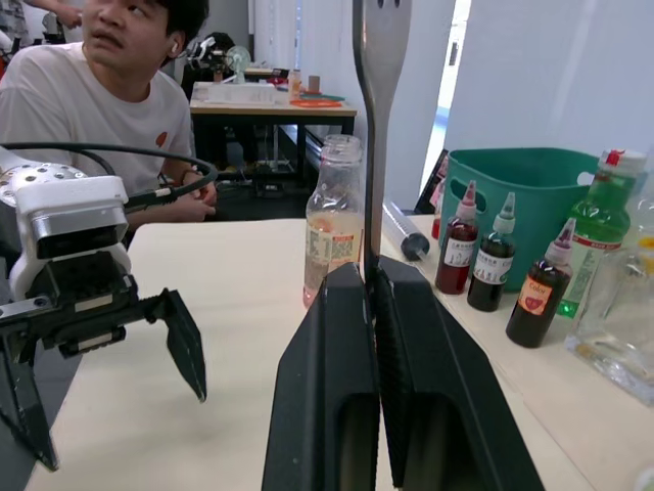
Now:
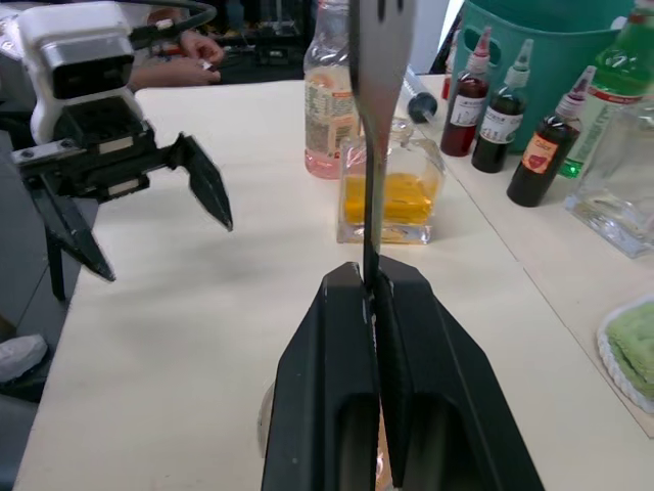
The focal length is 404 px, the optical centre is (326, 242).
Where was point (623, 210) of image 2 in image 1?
[626, 352]
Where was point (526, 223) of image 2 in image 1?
[530, 365]
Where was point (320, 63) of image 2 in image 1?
[321, 210]
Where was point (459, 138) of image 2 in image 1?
[453, 277]
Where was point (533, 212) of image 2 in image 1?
[535, 353]
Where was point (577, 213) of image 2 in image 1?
[580, 354]
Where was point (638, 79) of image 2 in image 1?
[614, 227]
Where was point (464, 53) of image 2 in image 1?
[452, 201]
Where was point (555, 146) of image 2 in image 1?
[549, 289]
